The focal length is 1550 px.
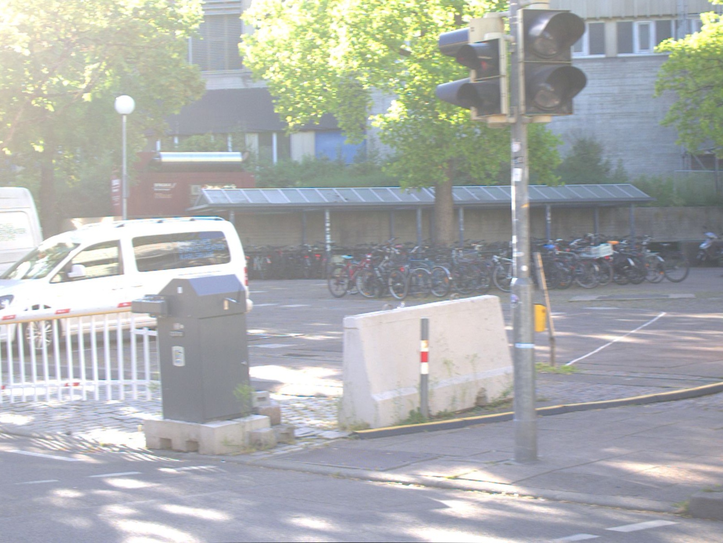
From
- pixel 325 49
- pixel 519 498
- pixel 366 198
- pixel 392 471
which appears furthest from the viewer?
pixel 366 198

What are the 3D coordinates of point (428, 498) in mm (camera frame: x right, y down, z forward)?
(441, 1484, 10224)

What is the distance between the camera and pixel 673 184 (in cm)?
5709

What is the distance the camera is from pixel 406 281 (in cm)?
3254

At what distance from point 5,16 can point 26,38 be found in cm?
438

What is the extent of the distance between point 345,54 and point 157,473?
25.2m

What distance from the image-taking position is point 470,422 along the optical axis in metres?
13.3

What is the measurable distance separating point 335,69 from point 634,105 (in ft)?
94.9

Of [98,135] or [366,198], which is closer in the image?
[98,135]

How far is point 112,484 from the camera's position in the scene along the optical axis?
11.0 meters

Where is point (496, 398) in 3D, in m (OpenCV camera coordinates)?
(1.25, 1.16, 14.30)

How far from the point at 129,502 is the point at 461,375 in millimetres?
4681

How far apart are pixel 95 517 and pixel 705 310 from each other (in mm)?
18519

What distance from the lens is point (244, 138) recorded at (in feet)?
193

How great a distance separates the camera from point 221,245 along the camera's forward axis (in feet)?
79.2

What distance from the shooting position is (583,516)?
9.31 m

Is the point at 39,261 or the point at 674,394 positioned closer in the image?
the point at 674,394

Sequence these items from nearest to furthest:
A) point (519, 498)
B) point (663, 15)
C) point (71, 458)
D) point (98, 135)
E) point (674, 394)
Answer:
point (519, 498) → point (71, 458) → point (674, 394) → point (98, 135) → point (663, 15)

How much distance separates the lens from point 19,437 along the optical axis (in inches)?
571

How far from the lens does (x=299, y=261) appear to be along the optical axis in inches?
1923

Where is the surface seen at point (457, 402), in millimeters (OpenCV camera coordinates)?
(856, 1167, 13858)

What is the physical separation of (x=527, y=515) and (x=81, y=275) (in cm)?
1408

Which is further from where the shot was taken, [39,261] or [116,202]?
[116,202]
